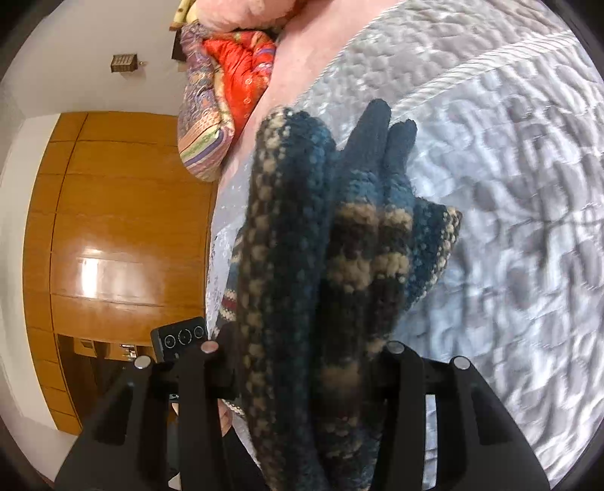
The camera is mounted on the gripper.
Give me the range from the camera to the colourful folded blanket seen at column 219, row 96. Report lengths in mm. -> 586 millimeters
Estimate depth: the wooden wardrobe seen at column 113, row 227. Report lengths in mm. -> 1604 millimeters
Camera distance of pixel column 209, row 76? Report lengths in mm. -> 544 millimeters
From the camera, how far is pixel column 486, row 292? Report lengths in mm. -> 131 millimeters
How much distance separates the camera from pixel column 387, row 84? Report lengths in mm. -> 221 millimeters
